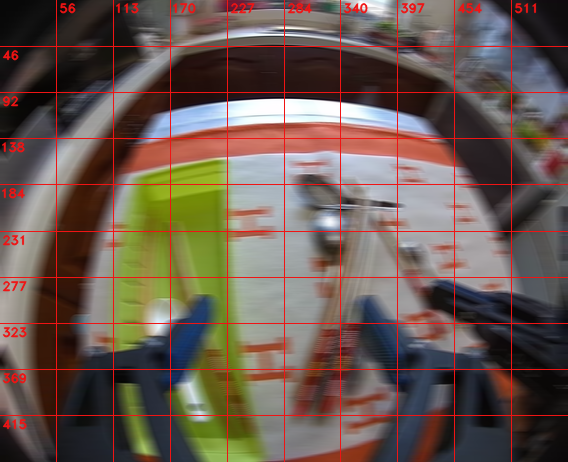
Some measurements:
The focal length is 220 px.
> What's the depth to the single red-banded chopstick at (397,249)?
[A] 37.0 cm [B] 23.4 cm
B
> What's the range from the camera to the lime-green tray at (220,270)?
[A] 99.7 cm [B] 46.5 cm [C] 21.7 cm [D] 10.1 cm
C
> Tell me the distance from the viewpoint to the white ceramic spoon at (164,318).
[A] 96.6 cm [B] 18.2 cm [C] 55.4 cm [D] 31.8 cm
B
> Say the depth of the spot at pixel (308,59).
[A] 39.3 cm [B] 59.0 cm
B
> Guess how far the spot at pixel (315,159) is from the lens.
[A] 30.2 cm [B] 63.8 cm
A
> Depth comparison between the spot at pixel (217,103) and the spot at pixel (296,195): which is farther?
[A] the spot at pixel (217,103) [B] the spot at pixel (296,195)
A
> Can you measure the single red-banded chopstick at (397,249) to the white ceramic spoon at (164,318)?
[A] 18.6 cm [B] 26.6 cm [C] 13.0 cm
B
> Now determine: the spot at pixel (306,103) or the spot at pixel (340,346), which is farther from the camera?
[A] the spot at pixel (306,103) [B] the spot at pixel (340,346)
A
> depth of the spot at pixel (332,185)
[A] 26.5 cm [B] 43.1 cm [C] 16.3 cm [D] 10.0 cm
A
